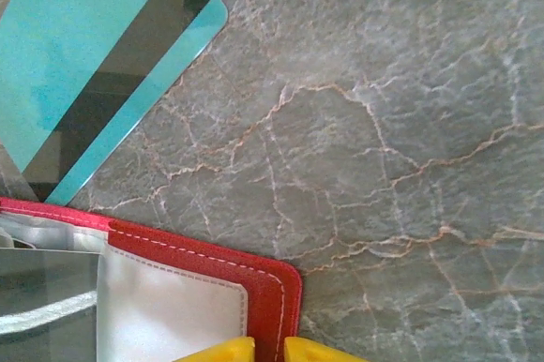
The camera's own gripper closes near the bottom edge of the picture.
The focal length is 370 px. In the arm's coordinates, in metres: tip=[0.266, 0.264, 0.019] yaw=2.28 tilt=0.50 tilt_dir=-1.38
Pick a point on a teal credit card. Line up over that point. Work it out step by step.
Teal credit card: pixel (74, 67)
Going straight down, the gripper lands at: (270, 354)
Error right in the image ~ -0.060 m
Error up in the image ~ 0.073 m
Image right, in the arm's axes = (cos(yaw), sin(yaw)) = (cos(2.28), sin(2.28)) = (-0.651, 0.759)
Image up, in the arm's axes = (-sin(yaw), cos(yaw)) = (-0.759, -0.651)
Move = error right * image right + error up * image up = -0.060 * (-0.651, 0.759) + 0.073 * (-0.759, -0.651) = (-0.016, -0.093) m
Target = tip + move = (0.266, 0.264) + (-0.016, -0.093) = (0.250, 0.171) m
Distance to move = sqrt((-0.016)**2 + (-0.093)**2) = 0.094 m
Lined up before moving (within 0.02 m)? 0.094 >= 0.02, so no
